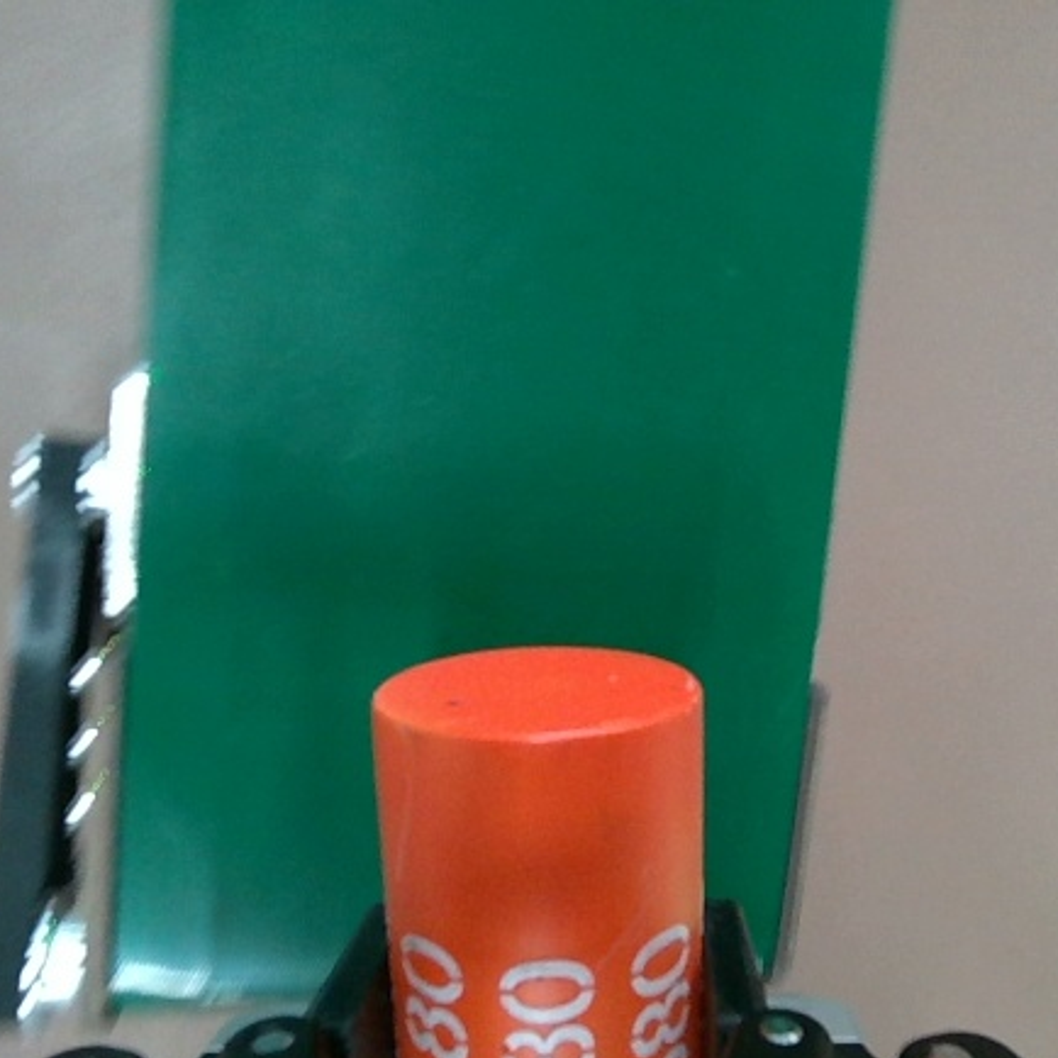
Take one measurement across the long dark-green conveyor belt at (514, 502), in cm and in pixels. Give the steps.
Real size ~ 14.7 cm
Edges: (144, 478), (832, 523)
Apparent size = sqrt((832 - 144)**2 + (523 - 478)**2) = 689 px
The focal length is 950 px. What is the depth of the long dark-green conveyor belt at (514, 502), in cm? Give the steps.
Distance from the camera = focal length * real size / apparent size = 950 * 14.7 / 689 = 20.3 cm
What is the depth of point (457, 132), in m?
0.189
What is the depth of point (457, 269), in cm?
19.2
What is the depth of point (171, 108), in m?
0.174
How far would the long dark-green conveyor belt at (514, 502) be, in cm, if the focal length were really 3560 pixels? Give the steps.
Distance from the camera = focal length * real size / apparent size = 3560 * 14.7 / 689 = 76.0 cm
